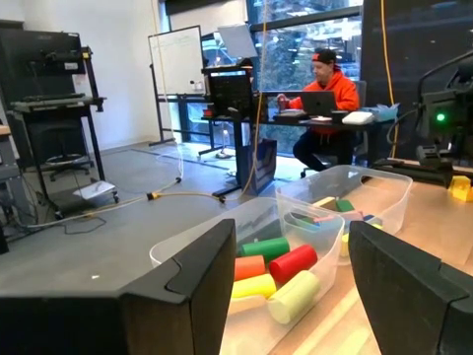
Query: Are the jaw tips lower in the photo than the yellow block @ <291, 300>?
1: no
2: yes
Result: 1
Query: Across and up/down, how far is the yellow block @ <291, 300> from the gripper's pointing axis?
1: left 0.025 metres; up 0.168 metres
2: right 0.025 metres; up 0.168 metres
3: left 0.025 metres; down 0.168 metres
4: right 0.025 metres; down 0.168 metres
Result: 4
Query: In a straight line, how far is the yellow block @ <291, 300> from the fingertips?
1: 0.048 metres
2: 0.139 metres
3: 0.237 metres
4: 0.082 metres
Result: 3
